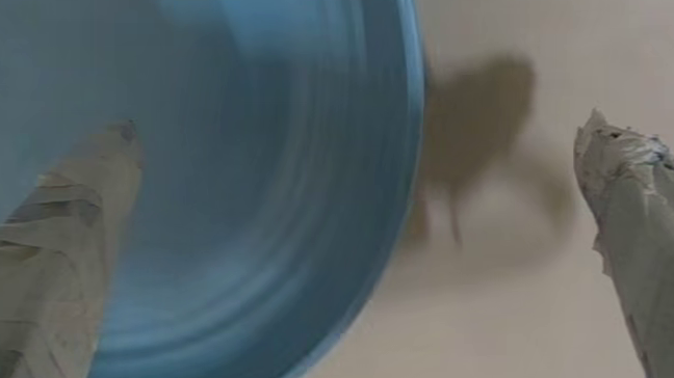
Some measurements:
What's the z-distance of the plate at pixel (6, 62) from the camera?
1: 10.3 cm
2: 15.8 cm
2
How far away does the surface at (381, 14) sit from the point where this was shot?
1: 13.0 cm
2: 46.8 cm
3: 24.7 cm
1
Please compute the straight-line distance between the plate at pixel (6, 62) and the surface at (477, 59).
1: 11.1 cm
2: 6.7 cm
1
